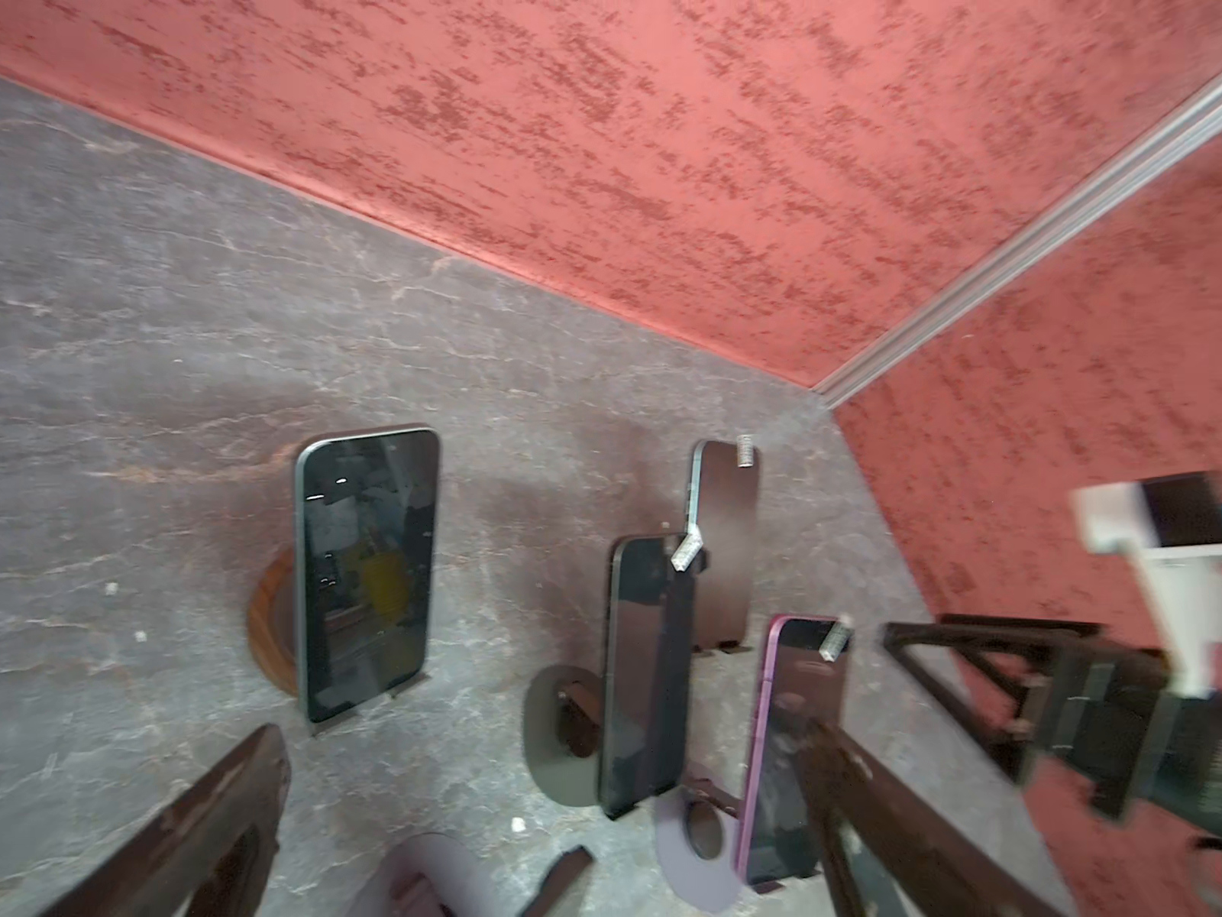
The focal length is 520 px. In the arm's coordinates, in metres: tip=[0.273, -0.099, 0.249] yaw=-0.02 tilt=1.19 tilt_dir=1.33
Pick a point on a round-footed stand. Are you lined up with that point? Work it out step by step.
Round-footed stand: at (694, 829)
Going straight down, the gripper lands at: (309, 842)
Gap right in the picture ≈ 0.257 m
Gap up in the picture ≈ 0.012 m
Picture right, in the arm's axes = (cos(yaw), sin(yaw)) = (cos(-0.02), sin(-0.02)) = (1.000, -0.020)
Picture up, in the arm's axes = (-sin(yaw), cos(yaw)) = (0.020, 1.000)
Move = gap right · picture right + gap up · picture up = 0.257 · (1.000, -0.020) + 0.012 · (0.020, 1.000) = (0.257, 0.007) m
Target = tip + move = (0.273, -0.099) + (0.257, 0.007) = (0.530, -0.092) m
Length of the move = √(0.257² + 0.007²) = 0.257 m
Lined up (within 0.02 m)? 0.257 ≥ 0.02, so no
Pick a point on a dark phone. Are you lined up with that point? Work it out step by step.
Dark phone: at (363, 475)
Going straight down, the gripper lands at: (309, 842)
Gap right in the picture ≈ -0.029 m, after correcting for the viewing angle (in raw pixels, the point is right of the landing spot)
Gap up in the picture ≈ 0.121 m
Picture right, in the arm's axes = (cos(yaw), sin(yaw)) = (cos(-0.02), sin(-0.02)) = (1.000, -0.020)
Picture up, in the arm's axes = (-sin(yaw), cos(yaw)) = (0.020, 1.000)
Move = gap right · picture right + gap up · picture up = -0.029 · (1.000, -0.020) + 0.121 · (0.020, 1.000) = (-0.027, 0.122) m
Target = tip + move = (0.273, -0.099) + (-0.027, 0.122) = (0.246, 0.023) m
Length of the move = √((-0.027)² + 0.122²) = 0.125 m
Lined up (within 0.02 m)? 0.125 ≥ 0.02, so no
